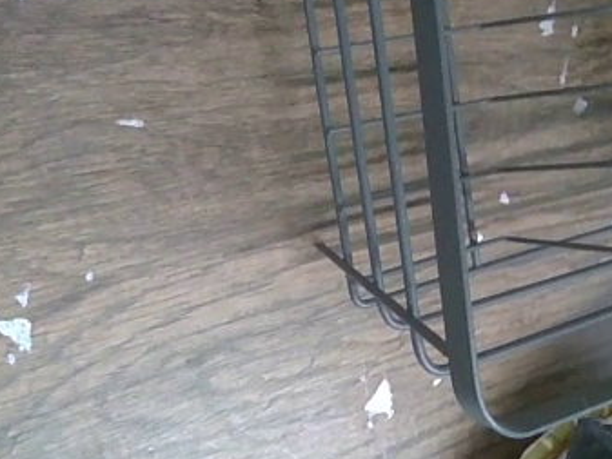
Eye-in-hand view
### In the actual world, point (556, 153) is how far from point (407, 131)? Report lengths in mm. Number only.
88

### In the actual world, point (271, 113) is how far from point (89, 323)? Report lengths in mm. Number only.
109

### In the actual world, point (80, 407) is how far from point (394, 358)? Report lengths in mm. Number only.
141

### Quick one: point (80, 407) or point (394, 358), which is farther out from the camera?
point (394, 358)

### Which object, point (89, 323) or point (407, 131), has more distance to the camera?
point (407, 131)

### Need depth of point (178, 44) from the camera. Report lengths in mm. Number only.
265

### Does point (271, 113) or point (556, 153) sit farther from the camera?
point (556, 153)

